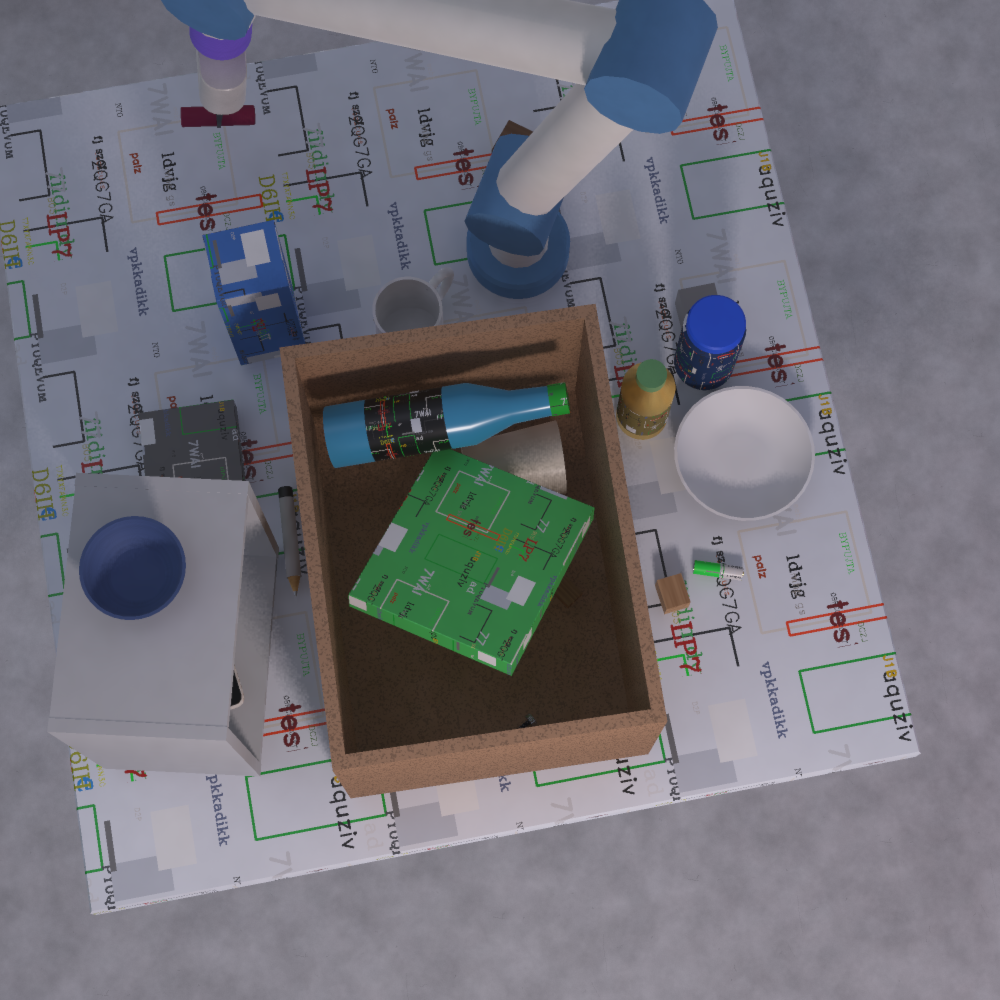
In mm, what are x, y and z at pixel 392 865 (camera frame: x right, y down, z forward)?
(-144, 490, 2580)

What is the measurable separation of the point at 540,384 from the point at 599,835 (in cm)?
84.0

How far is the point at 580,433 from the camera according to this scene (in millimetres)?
2007

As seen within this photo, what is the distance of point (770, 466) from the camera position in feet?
6.552

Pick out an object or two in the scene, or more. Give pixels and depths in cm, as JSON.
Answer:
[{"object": "bottle", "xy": [432, 420], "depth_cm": 180.8}, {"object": "box", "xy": [472, 559], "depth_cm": 179.1}]

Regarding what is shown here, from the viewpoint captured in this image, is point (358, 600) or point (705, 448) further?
point (705, 448)

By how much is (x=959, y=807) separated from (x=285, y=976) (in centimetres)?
93.2

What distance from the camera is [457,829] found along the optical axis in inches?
74.90

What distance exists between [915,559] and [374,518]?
100.7cm

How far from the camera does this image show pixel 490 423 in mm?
1813

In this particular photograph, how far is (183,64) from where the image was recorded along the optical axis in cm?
288.9

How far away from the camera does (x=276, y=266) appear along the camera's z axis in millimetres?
1856

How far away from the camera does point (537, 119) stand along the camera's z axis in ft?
6.902

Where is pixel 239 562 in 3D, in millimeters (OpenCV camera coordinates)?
(-232, 56, 1713)

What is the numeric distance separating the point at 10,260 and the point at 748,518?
831mm

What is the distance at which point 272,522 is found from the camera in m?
1.984

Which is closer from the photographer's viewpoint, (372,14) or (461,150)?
(372,14)

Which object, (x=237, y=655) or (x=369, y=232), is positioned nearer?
(x=237, y=655)
